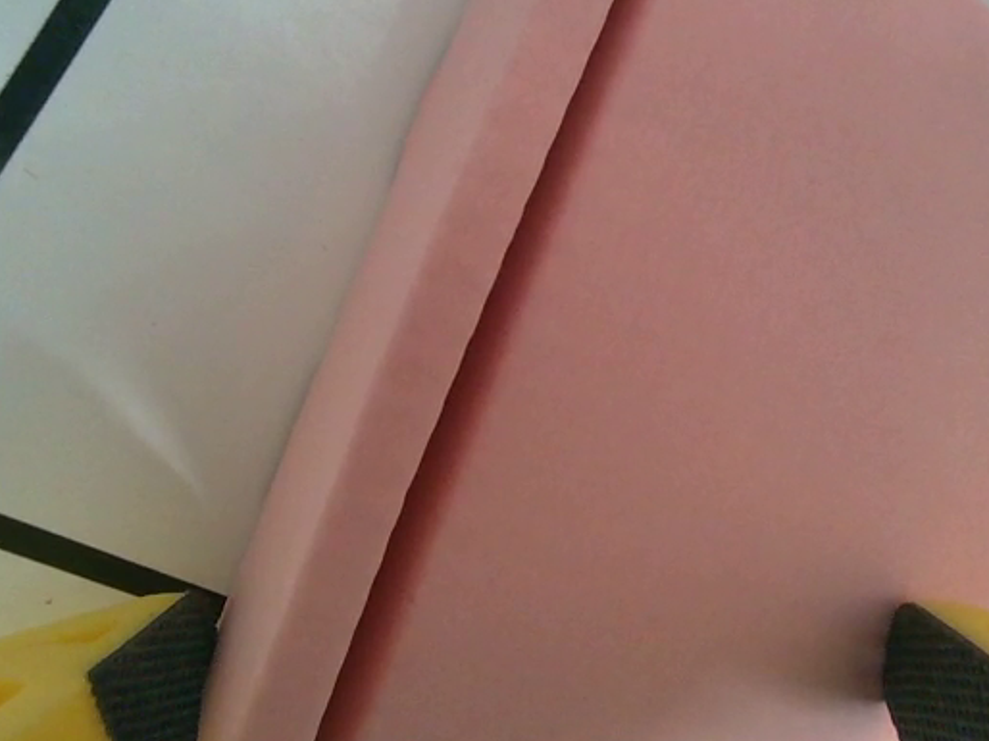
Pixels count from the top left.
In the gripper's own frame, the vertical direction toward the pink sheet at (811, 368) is up.
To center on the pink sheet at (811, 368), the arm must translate right.
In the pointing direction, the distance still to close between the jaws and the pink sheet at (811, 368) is 0.4 inches.
